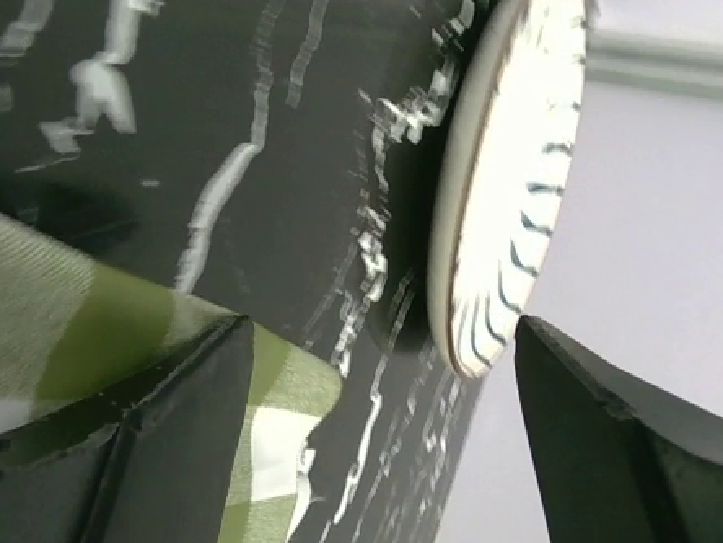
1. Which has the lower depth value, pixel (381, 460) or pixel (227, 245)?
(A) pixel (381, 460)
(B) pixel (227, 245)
B
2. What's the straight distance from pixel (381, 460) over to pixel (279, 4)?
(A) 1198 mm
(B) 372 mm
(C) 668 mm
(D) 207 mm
D
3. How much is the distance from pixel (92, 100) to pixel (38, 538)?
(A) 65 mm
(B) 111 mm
A
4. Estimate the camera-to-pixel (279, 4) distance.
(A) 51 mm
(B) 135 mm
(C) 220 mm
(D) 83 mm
B
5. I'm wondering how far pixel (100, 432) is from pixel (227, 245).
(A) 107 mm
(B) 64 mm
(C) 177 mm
B
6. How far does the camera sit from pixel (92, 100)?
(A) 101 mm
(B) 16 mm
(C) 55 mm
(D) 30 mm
A
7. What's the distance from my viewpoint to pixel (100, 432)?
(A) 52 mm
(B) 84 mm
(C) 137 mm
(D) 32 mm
B
